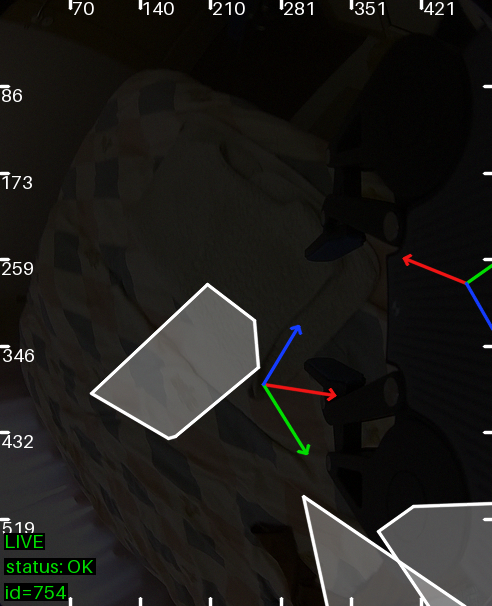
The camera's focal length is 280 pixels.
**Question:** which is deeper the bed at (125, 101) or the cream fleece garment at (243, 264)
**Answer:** the bed

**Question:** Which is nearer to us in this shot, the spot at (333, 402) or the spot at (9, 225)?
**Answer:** the spot at (333, 402)

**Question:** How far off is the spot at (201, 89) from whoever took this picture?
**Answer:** ~0.499 m

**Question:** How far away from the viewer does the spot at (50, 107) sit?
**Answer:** ~1.030 m

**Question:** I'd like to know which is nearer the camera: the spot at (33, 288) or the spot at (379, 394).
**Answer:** the spot at (379, 394)

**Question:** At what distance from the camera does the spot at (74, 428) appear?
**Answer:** ~0.854 m

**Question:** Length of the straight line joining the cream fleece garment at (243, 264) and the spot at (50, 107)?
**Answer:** ~1.675 m

